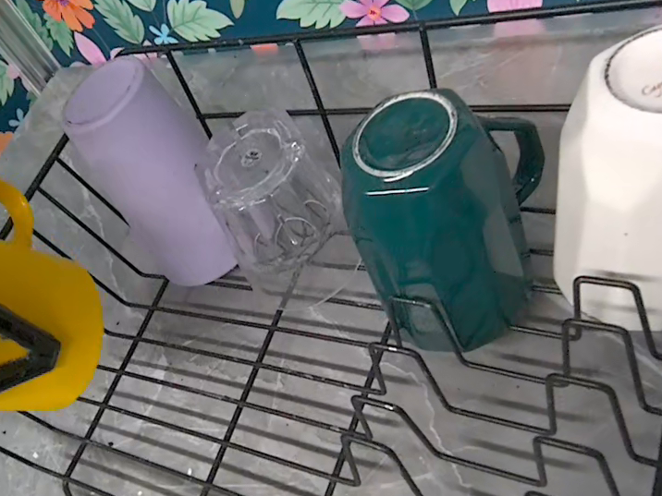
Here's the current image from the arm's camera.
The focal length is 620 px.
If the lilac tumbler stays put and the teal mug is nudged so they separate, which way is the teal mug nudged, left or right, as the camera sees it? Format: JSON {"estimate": "right"}
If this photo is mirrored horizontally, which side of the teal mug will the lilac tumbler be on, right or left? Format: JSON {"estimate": "right"}
